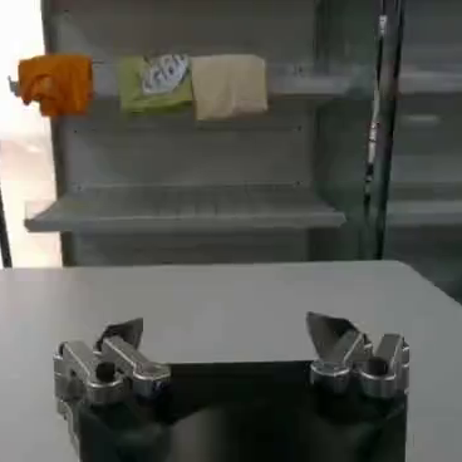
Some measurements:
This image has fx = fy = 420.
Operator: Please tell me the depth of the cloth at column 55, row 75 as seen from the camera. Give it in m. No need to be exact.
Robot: approximately 1.04 m
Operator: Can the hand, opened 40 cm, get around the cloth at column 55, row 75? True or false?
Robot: true
